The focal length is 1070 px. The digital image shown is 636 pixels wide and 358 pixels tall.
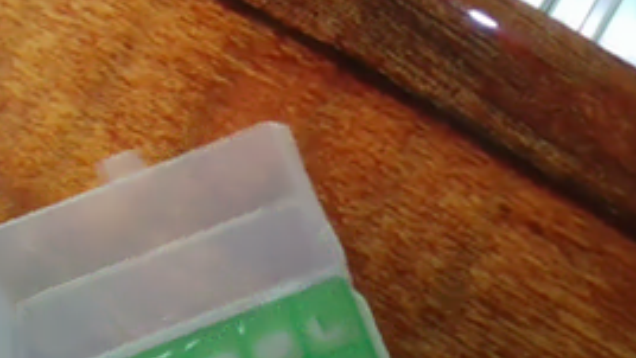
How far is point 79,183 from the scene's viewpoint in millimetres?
437

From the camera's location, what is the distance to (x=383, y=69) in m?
0.45

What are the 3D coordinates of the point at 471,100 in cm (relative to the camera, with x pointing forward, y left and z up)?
(44.8, -6.4, 3.3)

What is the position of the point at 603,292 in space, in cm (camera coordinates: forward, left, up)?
(43.7, -11.6, -4.6)

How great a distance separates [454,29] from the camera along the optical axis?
45.3 centimetres

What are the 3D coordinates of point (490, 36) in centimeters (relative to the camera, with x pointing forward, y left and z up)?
(45.2, -7.3, 6.1)

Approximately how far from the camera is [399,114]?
446 millimetres

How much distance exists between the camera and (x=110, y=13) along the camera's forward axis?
0.45m

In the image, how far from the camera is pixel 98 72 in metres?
0.45

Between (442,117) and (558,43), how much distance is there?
2.36 inches

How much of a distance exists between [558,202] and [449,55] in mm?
76

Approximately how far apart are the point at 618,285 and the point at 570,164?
5.3 centimetres

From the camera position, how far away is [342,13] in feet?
1.48

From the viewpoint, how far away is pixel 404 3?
454 millimetres

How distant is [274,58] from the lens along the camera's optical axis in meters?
0.45
